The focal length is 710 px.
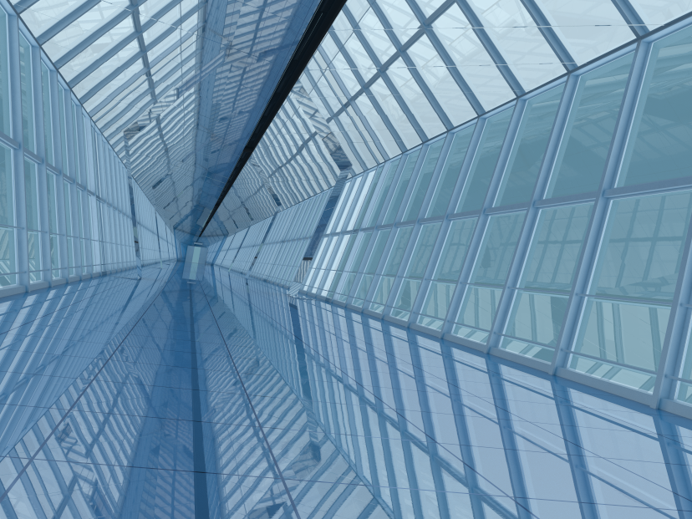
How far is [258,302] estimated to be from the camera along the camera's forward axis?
58.5ft

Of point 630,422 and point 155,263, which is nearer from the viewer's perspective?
point 630,422

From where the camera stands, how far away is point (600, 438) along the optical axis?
5418 mm

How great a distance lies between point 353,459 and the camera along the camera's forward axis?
3.91 meters

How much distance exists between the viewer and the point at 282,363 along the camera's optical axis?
7.19m

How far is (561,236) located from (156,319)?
92.9 feet

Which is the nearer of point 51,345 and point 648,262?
point 51,345

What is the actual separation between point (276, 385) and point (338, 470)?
7.27 feet

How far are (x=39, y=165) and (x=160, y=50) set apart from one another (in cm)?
412

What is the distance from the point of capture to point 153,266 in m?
41.0

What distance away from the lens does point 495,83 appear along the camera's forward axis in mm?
12128

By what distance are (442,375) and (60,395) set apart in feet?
14.0

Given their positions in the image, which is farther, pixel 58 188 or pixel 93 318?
pixel 58 188

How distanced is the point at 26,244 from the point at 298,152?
29.3 ft

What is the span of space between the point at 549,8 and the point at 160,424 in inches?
246

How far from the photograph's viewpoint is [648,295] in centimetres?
3840

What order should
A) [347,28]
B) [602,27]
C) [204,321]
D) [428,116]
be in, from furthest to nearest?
[428,116], [204,321], [602,27], [347,28]

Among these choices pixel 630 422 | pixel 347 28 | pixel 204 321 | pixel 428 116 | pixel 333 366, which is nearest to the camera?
pixel 630 422

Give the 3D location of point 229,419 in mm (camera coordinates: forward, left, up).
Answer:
(4425, 651, -840)

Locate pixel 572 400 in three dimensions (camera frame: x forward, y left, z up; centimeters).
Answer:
(720, -205, -119)

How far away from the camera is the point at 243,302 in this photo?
1699 cm

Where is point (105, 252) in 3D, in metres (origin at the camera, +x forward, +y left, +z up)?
(22.14, 7.18, 0.20)

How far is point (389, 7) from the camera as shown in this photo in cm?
742
